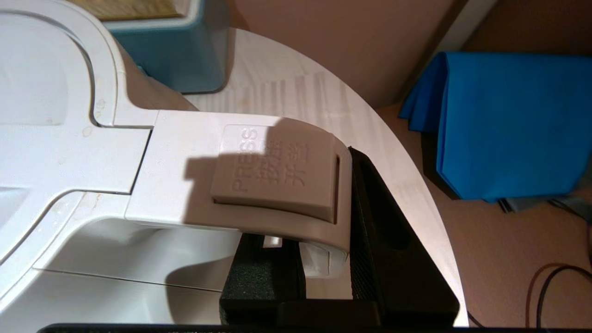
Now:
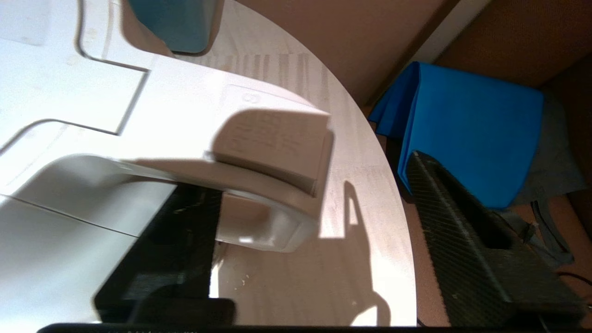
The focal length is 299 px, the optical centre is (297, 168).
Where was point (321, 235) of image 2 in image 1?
hidden
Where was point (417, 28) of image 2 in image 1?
[438, 16]
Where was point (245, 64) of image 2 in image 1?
[263, 93]
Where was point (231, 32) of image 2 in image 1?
[246, 63]
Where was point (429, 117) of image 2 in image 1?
[464, 109]
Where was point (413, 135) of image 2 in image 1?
[448, 130]
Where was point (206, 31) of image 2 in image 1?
[220, 69]
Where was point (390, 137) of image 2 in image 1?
[424, 132]
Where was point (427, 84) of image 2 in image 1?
[457, 74]
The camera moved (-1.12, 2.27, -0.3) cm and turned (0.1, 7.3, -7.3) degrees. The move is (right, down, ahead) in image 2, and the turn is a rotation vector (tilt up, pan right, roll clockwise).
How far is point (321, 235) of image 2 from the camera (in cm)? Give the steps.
Match in image 1: hidden, so can't triangulate
Estimated depth ~ 23.4 cm
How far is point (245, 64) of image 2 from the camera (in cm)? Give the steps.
Match in image 1: (263, 93)
Lens distortion: small
Without the rotation = (263, 93) rotated by (-0.1, -7.3, 7.3) degrees = (234, 86)
Disparity in y = 86 - 64 = 22 px
Pixels from centre = 86 - 168 = -82 px
Depth = (focal length * move down - pixels from centre * move ahead) / disparity = (299 * 2.27 - (-82) * (-0.3)) / 22 = (678.73 - 24.6) / 22 = 654.13 / 22 = 29.7 cm
